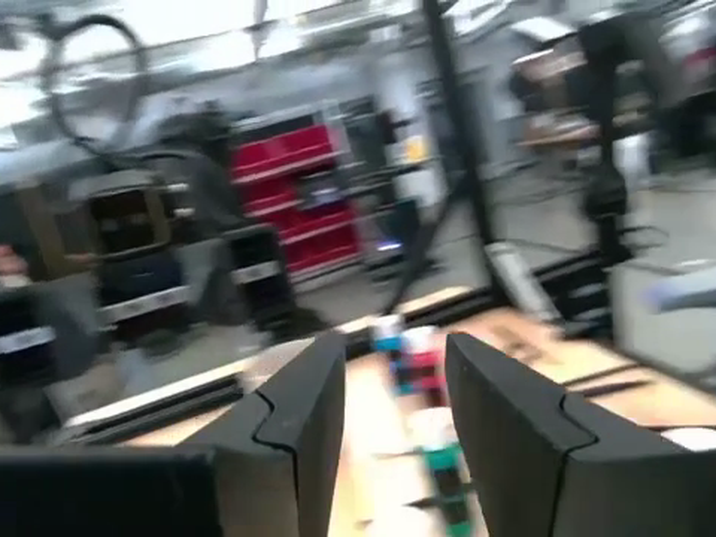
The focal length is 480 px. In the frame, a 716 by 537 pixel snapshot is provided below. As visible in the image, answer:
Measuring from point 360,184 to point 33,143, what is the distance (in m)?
2.924

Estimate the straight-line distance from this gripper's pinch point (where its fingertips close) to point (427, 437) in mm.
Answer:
268

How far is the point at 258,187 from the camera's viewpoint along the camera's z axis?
4505mm

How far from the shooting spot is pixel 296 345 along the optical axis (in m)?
0.543

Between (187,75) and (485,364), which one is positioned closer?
(485,364)

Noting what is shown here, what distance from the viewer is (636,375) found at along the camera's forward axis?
0.514 m

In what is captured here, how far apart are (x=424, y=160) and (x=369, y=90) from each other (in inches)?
36.59

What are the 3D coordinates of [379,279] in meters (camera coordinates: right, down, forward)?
(0.195, 0.102, 4.397)

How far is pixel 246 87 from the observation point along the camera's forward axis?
463.8 centimetres

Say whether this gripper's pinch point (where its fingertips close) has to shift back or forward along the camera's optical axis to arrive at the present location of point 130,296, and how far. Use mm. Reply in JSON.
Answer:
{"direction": "forward", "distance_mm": 192}

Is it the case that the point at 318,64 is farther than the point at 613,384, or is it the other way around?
the point at 318,64

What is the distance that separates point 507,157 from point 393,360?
18.336 feet

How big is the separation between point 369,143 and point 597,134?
389.1 cm

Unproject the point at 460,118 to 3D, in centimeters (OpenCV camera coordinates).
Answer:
(15.7, -23.0, 74.3)

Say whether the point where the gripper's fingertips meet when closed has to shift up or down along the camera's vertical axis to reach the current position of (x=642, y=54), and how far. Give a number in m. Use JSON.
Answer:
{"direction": "up", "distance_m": 0.329}

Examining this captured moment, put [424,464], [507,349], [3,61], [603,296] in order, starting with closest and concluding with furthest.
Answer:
[424,464] < [507,349] < [603,296] < [3,61]

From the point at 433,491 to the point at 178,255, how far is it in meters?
0.255

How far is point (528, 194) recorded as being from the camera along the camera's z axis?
18.415ft

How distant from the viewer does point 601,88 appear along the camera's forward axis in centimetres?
76.2

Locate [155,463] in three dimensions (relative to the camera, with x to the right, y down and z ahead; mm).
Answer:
(-15, 14, 34)

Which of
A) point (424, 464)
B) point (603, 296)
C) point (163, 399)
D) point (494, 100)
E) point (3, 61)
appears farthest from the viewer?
point (494, 100)

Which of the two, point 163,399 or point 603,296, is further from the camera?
point 603,296

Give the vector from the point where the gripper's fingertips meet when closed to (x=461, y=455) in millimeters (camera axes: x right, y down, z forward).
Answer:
(69, 121, 252)

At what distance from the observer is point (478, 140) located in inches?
29.78

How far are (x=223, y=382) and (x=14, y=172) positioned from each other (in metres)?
4.555

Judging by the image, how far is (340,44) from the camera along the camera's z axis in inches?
184.82

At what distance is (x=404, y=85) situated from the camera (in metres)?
4.762
